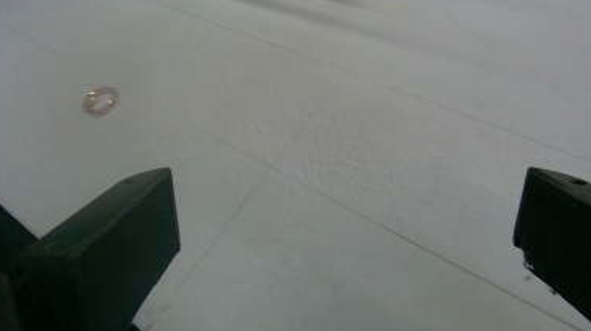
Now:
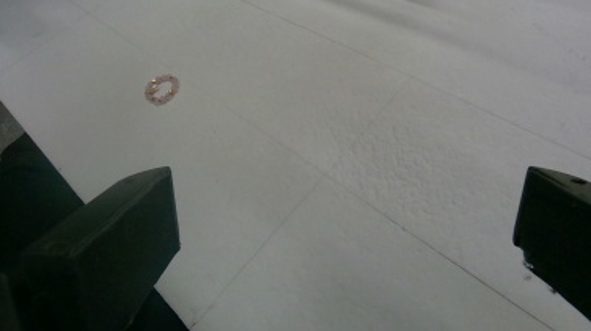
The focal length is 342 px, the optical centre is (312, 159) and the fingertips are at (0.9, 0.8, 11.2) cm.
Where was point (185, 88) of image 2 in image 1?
[125, 97]
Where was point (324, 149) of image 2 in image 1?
[268, 144]
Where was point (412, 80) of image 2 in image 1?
[346, 74]
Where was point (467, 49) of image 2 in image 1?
[394, 43]
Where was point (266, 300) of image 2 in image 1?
[221, 293]
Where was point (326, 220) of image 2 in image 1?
[274, 209]
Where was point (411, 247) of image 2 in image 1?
[355, 224]
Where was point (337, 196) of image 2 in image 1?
[283, 186]
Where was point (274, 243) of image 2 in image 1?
[225, 238]
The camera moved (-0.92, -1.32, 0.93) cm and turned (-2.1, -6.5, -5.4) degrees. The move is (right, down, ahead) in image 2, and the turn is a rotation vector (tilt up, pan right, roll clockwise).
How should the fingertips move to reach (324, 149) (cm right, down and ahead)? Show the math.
In image 1: (268, 144)
Lens distortion: small
Without the rotation = (268, 144) rotated by (2.1, 6.5, 5.4) degrees = (309, 129)
Disparity in y = 129 - 149 = -20 px
Pixels from centre = 129 - 159 = -30 px
Depth = (focal length * move down - pixels from centre * move ahead) / disparity = (342 * (-1.32) - (-30) * 0.93) / (-20) = (-451.44 - (-27.9)) / (-20) = -423.54 / (-20) = 21.2 cm
Right of the camera = (x - centre x) * depth / focal length = (324 - 312) * 21.2 / 342 = 0.7 cm
Down from the camera = (y - centre y) * depth / focal length = (149 - 159) * 21.2 / 342 = -0.6 cm
From the fingertips = (right, down, depth) - fingertips = (0.7, -0.6, 21.2) - (0.9, 0.8, 11.2) = (-0.2, -1.4, 10.0) cm
Would closing now pinch that exact spot? no
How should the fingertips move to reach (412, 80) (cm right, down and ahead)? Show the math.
In image 1: (346, 74)
Lens distortion: small
Without the rotation = (346, 74) rotated by (2.1, 6.5, 5.4) degrees = (395, 64)
Disparity in x = 395 - 412 = -17 px
Pixels from centre = 395 - 312 = 83 px
Depth = (focal length * move right - pixels from centre * move ahead) / disparity = (342 * (-0.92) - 83 * 0.93) / (-17) = (-314.64 - 77.19) / (-17) = -391.83 / (-17) = 23.0 cm
Right of the camera = (x - centre x) * depth / focal length = (412 - 312) * 23.0 / 342 = 6.7 cm
Down from the camera = (y - centre y) * depth / focal length = (80 - 159) * 23.0 / 342 = -5.3 cm
From the fingertips = (right, down, depth) - fingertips = (6.7, -5.3, 23.0) - (0.9, 0.8, 11.2) = (5.8, -6.1, 11.8) cm
Would closing now pinch that exact spot? no
